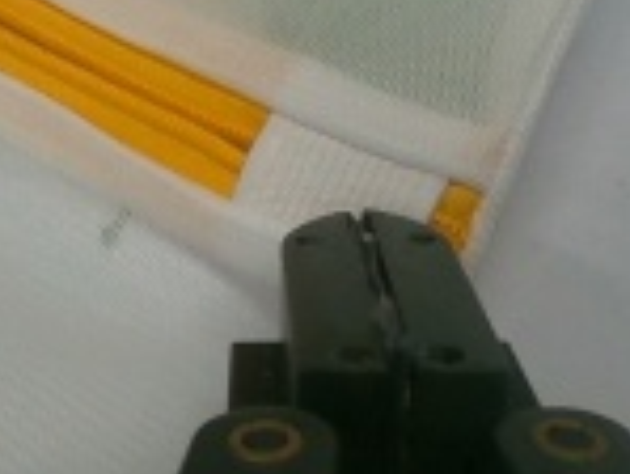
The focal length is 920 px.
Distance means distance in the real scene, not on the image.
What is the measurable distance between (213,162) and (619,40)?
5.5 cm

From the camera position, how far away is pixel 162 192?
10.4 cm

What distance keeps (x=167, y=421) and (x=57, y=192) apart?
3.2cm

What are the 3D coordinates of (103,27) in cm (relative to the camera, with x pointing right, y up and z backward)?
(-2.8, 2.8, -12.2)

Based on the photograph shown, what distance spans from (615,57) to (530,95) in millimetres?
14

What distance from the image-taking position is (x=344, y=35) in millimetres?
108

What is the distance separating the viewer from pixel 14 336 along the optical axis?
10.3 centimetres

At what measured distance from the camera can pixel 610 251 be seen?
110 mm

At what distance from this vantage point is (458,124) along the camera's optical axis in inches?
3.95

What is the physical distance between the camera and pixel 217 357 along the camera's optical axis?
0.099 m

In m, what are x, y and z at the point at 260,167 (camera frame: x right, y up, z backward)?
(-0.006, 0.008, -0.102)

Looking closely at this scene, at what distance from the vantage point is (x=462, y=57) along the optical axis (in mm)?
104

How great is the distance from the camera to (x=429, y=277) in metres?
0.081

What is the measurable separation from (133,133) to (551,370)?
0.056m

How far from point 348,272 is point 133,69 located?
4.5 cm

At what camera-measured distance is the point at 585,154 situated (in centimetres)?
11.4

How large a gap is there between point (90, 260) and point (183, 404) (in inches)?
0.81

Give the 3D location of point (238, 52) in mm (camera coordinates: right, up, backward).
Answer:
(-9, 22, -109)
